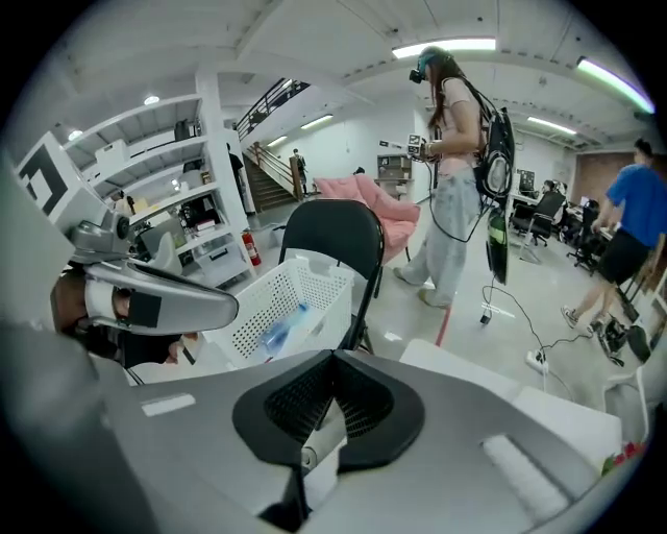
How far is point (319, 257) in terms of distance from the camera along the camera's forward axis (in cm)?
185.9

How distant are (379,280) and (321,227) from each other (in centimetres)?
79.6

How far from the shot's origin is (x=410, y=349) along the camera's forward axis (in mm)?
400

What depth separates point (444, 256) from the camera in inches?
31.23

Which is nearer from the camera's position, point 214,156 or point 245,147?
point 214,156

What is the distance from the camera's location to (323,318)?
1.018ft

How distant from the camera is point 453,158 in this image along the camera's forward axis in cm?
54.5

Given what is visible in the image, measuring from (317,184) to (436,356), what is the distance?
50.53 inches

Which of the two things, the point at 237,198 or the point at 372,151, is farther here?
the point at 372,151

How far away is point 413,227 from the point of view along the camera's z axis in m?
1.165

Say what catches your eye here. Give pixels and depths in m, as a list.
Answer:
- basket (280,296): 0.528 m
- chair (392,214): 1.287 m

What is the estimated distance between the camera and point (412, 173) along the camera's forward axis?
10.045 feet

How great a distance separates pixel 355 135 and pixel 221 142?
12.067 ft

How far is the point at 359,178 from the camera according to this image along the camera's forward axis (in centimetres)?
139.1

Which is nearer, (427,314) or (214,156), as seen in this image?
(427,314)

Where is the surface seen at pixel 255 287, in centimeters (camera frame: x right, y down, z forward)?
(-23.1, 4.4, 43.9)

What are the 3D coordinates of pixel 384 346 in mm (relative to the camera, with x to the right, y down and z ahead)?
(296, 440, 861)

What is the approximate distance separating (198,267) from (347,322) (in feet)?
6.167
